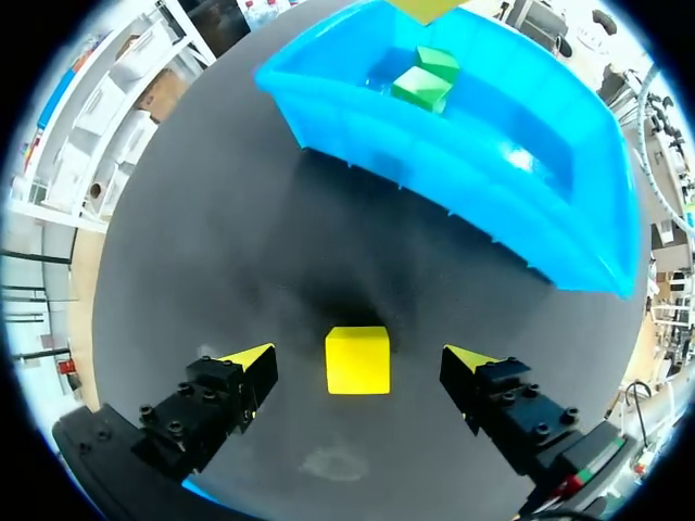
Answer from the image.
Nearer to camera: the yellow cube near (x=357, y=359), or pixel (x=238, y=376)?
Answer:
pixel (x=238, y=376)
If I drew a straight line from pixel (x=290, y=394) to the yellow cube near (x=357, y=359), how long would it be in millimetres?
Answer:
around 68 millimetres
Compare the depth of pixel (x=244, y=101) and pixel (x=412, y=74); which is closer to the camera?
Answer:
pixel (x=412, y=74)
If you stretched a string from pixel (x=238, y=376) straight to pixel (x=244, y=101), how long would it be in millimetres?
Answer:
around 215 millimetres
what is distance of pixel (x=290, y=394) to the camera
(in millimetres)
Answer:
around 130 millimetres
I'd like to know the distance between pixel (x=506, y=350) and pixel (x=339, y=242). (in millimetres)
Answer:
around 136 millimetres
